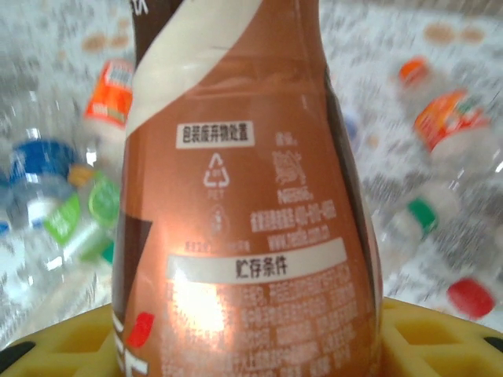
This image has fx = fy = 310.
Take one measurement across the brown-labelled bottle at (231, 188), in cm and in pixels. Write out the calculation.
True size ≈ 5.1 cm
Edge pixels: (122, 188), (359, 188)
Size in pixels = 359 - 122 = 237 px
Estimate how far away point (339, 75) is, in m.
0.40
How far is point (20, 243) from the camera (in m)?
0.34
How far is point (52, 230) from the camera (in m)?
0.29
